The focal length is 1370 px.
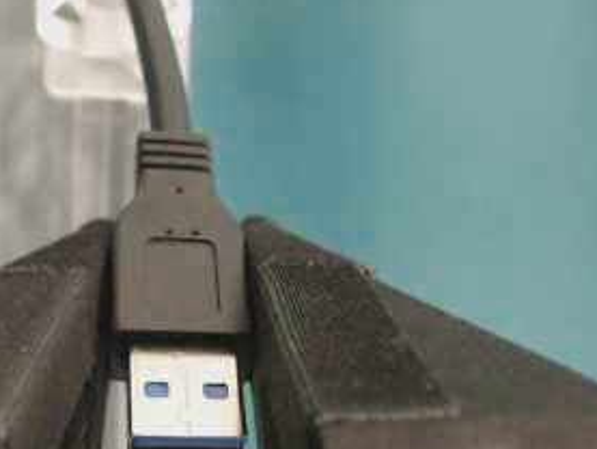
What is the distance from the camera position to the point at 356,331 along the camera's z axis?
0.110 metres

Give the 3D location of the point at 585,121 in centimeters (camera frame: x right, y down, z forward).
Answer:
(5.7, -2.0, 27.5)

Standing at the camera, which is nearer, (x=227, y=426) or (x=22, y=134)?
(x=227, y=426)

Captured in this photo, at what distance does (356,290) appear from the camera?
12.4 cm

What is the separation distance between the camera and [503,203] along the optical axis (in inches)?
10.67

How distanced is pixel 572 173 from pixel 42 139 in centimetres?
10.4

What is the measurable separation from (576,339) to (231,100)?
81 mm

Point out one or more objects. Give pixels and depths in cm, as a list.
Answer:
- black USB plug (179, 283): 14.8 cm

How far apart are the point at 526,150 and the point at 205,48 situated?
6.6cm

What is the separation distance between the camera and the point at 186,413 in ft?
0.454

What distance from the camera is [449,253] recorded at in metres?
0.268

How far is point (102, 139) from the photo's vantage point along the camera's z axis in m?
0.250

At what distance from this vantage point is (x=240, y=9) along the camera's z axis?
0.886 feet

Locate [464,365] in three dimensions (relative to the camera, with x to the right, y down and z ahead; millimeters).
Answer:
(12, 10, 102)

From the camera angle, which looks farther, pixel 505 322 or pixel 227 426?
pixel 505 322

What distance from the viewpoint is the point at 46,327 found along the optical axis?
0.112 m

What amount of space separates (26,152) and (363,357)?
15.5cm
